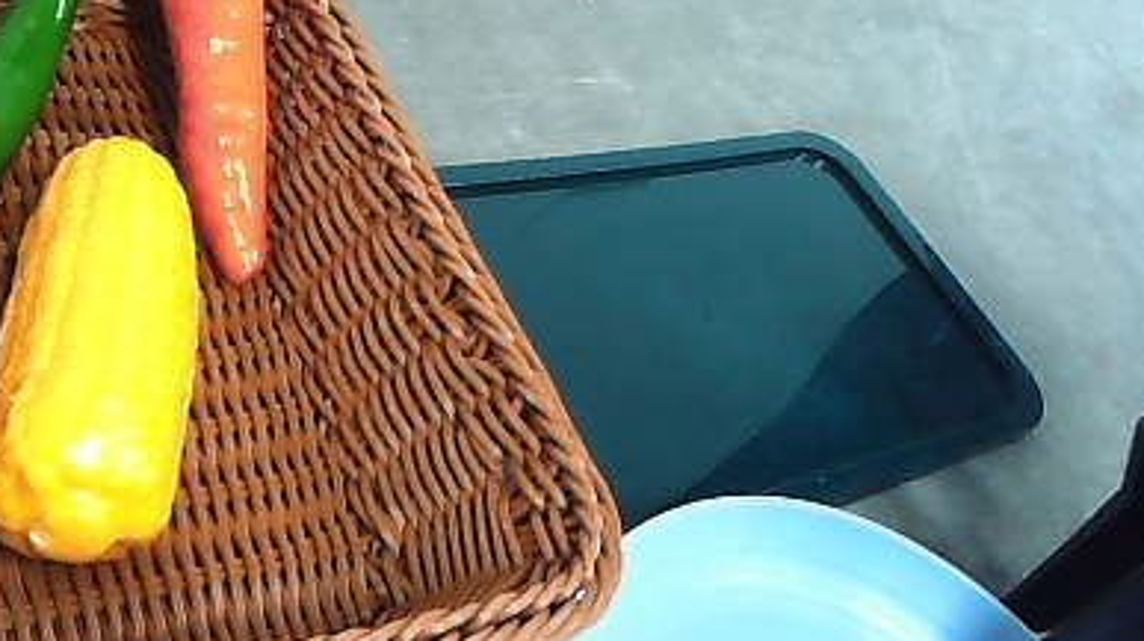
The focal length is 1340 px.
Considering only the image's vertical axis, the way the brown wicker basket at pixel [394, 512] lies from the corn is down.
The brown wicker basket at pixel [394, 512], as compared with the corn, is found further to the right in the image.
